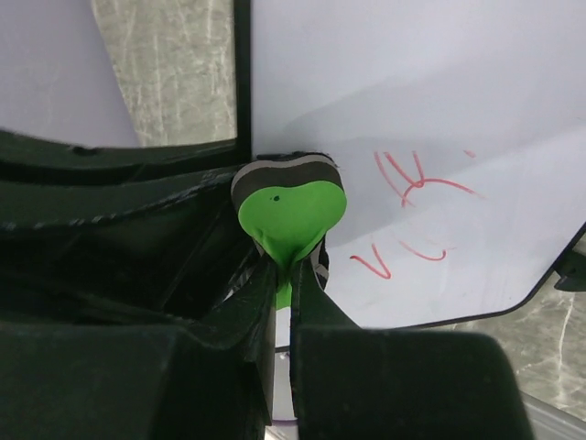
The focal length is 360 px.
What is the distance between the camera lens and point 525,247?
22.2 cm

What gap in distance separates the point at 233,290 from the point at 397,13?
4.84 inches

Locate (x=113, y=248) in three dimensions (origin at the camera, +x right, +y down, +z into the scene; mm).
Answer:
(-63, 10, 121)

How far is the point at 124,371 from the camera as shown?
31 millimetres

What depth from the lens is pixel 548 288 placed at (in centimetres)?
27.1

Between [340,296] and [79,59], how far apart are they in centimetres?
51.3

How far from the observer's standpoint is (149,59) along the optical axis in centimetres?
44.3

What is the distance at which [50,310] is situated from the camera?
102 millimetres

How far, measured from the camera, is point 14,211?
94mm

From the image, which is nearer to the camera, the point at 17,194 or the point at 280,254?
the point at 17,194

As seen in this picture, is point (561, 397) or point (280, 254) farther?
point (561, 397)

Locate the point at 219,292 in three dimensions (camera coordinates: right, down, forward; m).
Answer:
(-0.033, 0.031, 0.147)

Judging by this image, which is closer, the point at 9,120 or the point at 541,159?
the point at 541,159

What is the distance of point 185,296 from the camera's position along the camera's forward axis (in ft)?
0.46

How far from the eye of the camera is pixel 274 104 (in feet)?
0.43

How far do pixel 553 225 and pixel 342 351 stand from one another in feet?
0.77

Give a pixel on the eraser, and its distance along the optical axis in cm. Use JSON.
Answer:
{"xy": [291, 213], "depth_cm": 11.9}

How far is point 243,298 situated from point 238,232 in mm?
52
